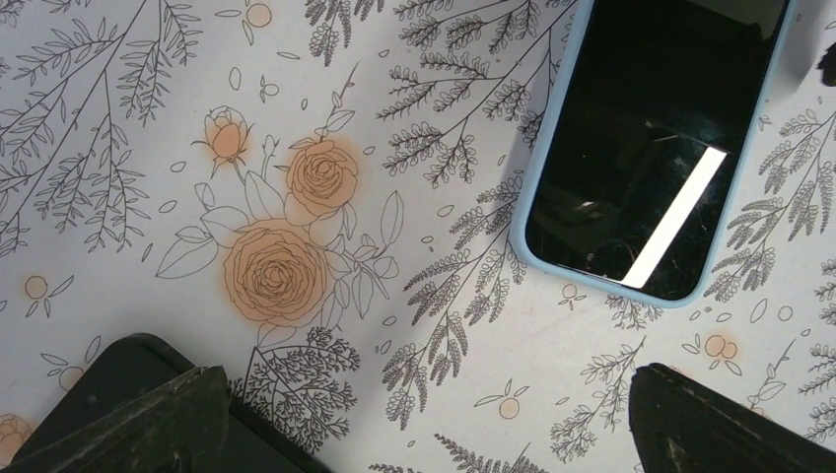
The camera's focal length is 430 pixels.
[INFO] gripper advance needed to reach the light blue phone case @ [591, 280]: 66mm.
[INFO] side offset from the fingertips to the light blue phone case: 61mm to the right.
